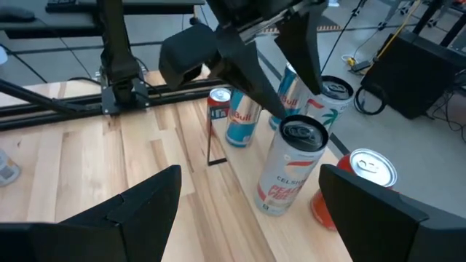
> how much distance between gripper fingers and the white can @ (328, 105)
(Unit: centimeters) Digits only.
24
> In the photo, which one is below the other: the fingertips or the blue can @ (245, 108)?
The fingertips
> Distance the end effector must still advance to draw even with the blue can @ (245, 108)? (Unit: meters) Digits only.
0.25
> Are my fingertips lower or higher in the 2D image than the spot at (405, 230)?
Higher
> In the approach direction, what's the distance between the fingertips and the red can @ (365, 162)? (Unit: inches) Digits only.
6
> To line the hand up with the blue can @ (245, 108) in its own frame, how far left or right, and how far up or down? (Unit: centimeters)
1 right and 4 down
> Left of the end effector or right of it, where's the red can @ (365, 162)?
right
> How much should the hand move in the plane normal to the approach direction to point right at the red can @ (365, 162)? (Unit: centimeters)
15 right and 8 down
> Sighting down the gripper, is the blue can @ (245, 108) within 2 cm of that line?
No
